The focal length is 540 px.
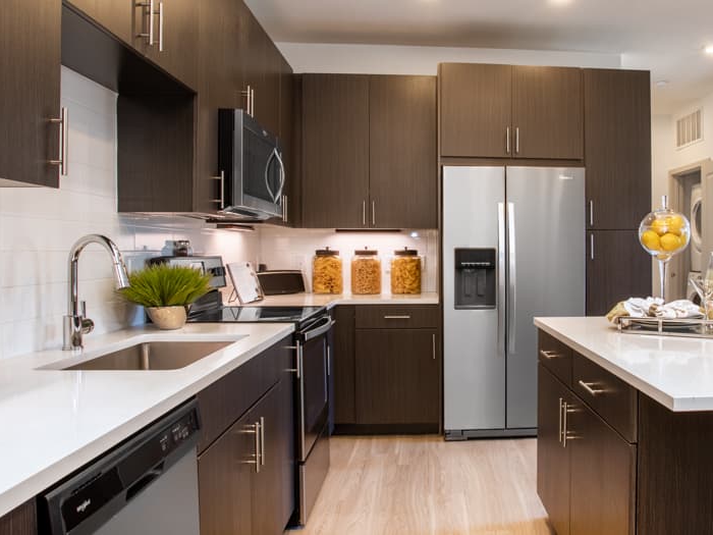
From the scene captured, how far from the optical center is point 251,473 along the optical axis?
1.73 m

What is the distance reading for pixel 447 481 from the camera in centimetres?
267

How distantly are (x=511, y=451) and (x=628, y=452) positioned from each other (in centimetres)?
190

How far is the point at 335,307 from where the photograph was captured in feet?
11.0

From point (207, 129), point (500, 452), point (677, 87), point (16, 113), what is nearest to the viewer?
point (16, 113)

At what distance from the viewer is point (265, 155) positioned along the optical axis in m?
2.59

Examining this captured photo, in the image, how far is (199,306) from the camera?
252 cm

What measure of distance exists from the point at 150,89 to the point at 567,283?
8.21 feet

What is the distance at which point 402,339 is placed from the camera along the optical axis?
3.34 meters

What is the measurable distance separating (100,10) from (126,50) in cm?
16

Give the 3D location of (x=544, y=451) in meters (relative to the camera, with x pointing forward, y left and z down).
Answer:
(2.12, -0.77, 0.76)

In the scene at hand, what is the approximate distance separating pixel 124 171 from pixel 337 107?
174cm

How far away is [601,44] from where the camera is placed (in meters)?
3.62

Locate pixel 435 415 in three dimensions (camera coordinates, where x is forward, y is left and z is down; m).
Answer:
(3.35, -0.51, 0.93)

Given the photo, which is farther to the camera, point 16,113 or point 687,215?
point 687,215

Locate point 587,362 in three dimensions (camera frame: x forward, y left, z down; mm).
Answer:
(1579, -710, 291)

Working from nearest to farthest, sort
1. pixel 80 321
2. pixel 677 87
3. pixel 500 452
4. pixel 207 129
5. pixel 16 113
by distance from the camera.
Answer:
pixel 16 113, pixel 80 321, pixel 207 129, pixel 500 452, pixel 677 87

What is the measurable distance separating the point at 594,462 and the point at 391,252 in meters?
2.48

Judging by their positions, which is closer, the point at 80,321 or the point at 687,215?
the point at 80,321

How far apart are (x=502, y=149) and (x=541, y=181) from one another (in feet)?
1.05

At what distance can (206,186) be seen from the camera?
2.15m

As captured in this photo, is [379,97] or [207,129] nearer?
[207,129]

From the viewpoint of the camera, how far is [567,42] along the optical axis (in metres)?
3.59
